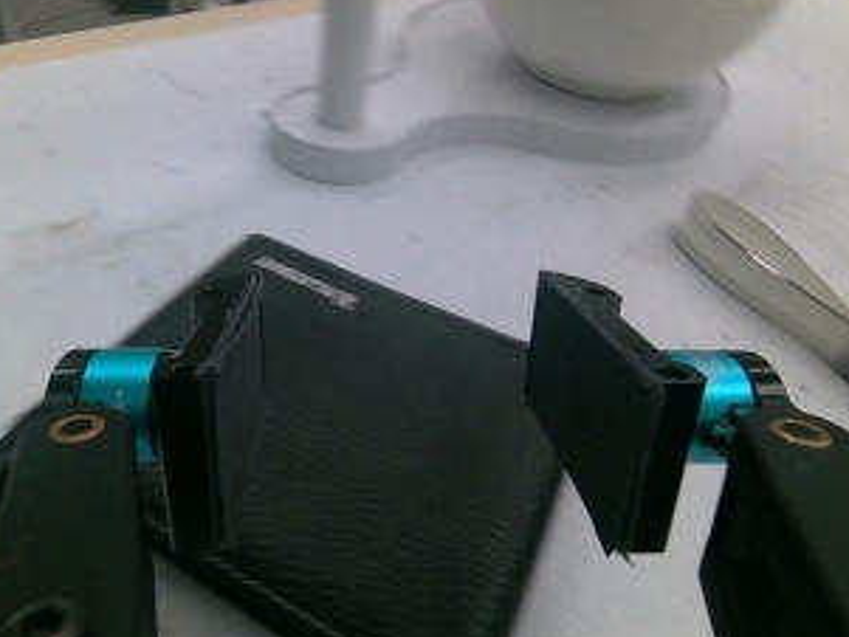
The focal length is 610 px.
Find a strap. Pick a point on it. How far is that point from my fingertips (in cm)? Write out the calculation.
Where the fingertips would meet: at (396, 356), depth: about 11.4 cm
Strap: at (793, 294), depth: about 19.7 cm
Ahead = object depth - fingertip depth = 19.7 - 11.4 = 8.3 cm
Right of the fingertips: about 13.6 cm
Down from the fingertips: about -1.4 cm
Straight-line distance = sqrt(ahead^2 + right^2 + down^2) = sqrt(8.3^2 + 13.6^2 + (-1.4)^2) = 16.0 cm
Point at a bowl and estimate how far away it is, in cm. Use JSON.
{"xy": [624, 23], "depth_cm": 23.8}
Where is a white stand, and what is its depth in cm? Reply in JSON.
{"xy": [480, 122], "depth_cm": 26.5}
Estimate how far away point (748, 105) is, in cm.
32.6
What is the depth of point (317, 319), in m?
0.17
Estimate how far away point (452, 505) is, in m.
0.13
